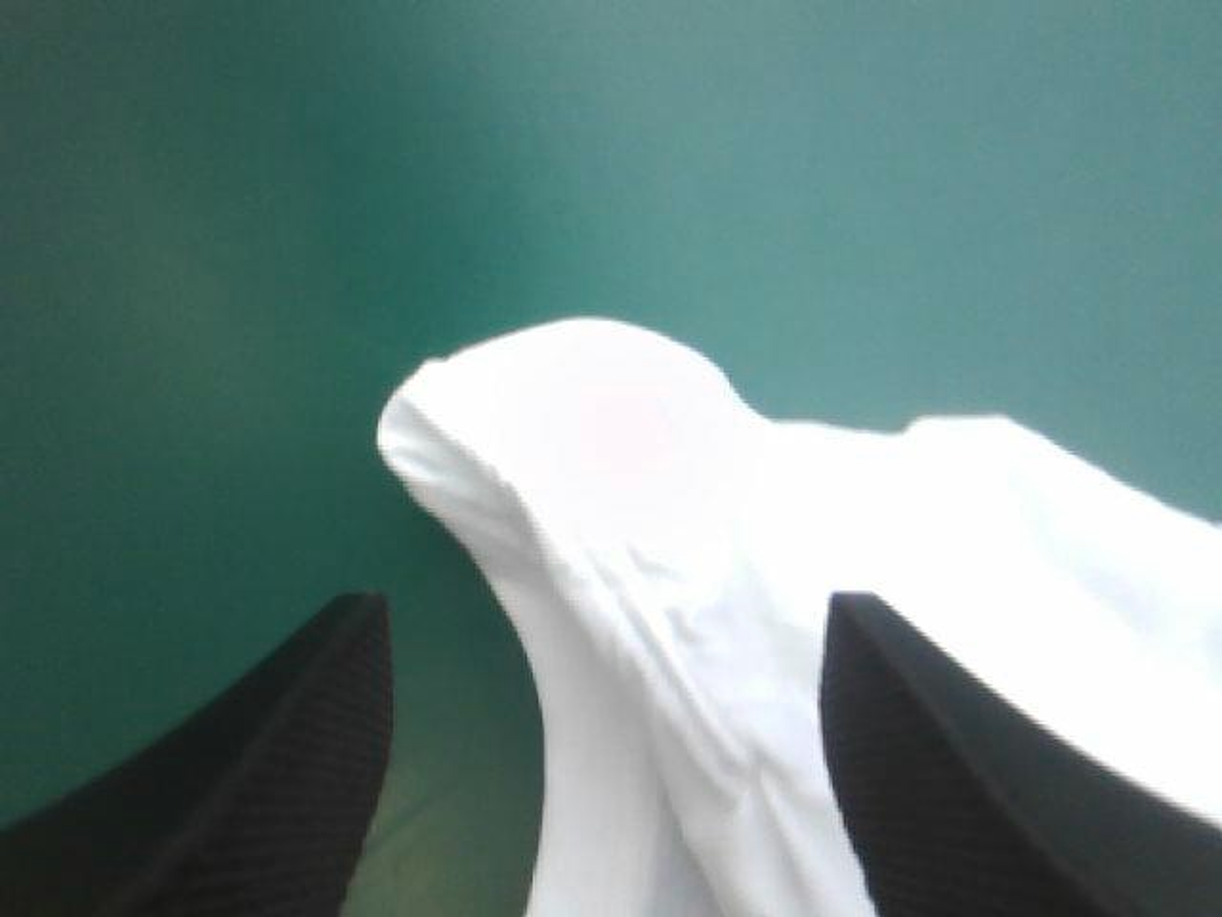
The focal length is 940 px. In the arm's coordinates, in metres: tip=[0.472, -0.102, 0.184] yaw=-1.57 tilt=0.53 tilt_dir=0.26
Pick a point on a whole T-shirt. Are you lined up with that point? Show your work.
Whole T-shirt: at (663, 535)
Spot straight below the gripper: (671, 614)
Gap right in the image ≈ -0.002 m
Gap up in the image ≈ 0.017 m
Image right, in the arm's axes = (cos(yaw), sin(yaw)) = (cos(-1.57), sin(-1.57)) = (0.001, -1.000)
Image up, in the arm's axes = (-sin(yaw), cos(yaw)) = (1.000, 0.001)
Move = gap right × image right + gap up × image up = -0.002 × (0.001, -1.000) + 0.017 × (1.000, 0.001) = (0.017, 0.002) m
Goal = tip + move = (0.472, -0.102) + (0.017, 0.002) = (0.489, -0.100) m
Length of the move = √(0.017² + 0.002²) = 0.017 m
Lined up (within 0.02 m)? 0.017 < 0.02, so yes
